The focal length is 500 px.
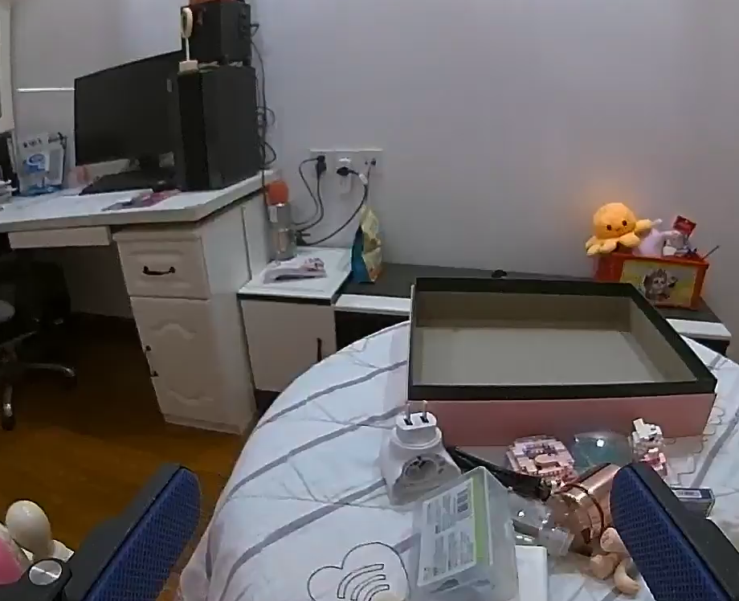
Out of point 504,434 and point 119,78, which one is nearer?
point 504,434

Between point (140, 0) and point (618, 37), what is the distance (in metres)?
1.719

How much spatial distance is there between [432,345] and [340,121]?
120.5 cm

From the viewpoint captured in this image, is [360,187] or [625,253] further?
[360,187]

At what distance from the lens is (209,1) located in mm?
1209

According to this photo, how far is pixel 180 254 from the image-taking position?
1253 mm

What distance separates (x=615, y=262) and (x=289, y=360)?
1.020 meters

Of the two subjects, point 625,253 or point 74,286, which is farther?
point 74,286

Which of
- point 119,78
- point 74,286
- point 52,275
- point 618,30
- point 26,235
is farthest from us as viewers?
point 74,286

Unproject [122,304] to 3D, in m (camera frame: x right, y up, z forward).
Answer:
(-1.136, -0.007, 2.082)

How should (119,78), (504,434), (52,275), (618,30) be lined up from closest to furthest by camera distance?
(504,434), (618,30), (119,78), (52,275)

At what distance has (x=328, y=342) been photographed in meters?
1.440

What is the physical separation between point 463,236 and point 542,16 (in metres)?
0.776

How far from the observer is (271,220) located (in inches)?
62.48

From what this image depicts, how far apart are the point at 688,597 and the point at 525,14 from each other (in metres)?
1.600

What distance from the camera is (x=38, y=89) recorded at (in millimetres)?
1744

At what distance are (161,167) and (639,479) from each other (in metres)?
1.829

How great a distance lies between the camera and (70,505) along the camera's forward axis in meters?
1.160

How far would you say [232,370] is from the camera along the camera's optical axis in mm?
1441

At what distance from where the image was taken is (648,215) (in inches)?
56.39

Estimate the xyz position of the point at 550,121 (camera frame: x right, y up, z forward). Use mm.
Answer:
(556, 564, 1405)

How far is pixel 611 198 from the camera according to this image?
144.7cm

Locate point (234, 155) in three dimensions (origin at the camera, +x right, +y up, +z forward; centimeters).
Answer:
(-41.8, 44.6, 144.4)
